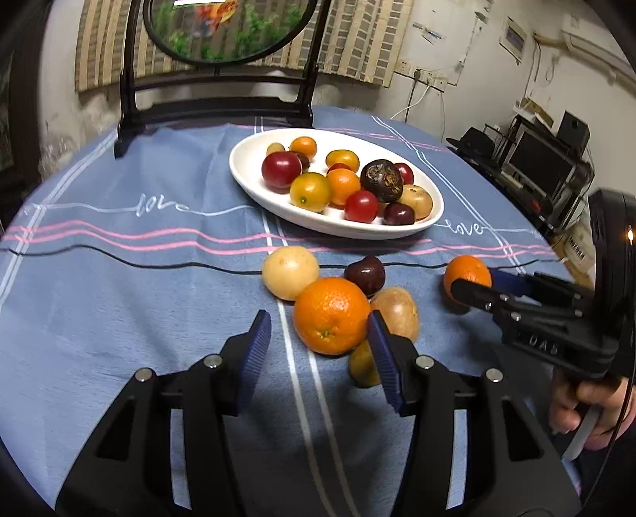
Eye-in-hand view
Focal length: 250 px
**Question:** Camera distance of the pale yellow fruit at (289, 273)? Answer in metres.
**Answer:** 0.152 metres

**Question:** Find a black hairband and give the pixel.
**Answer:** Black hairband not visible

**Question:** Locate a dark plum and estimate the distance from the camera (metres).
**Answer:** (365, 275), 0.173 metres

**Question:** What's the camera's distance to the surface at (287, 293)? Answer in metres.
**Answer:** 0.155 metres

**Question:** Is there a tan fruit in this image?
**Answer:** Yes

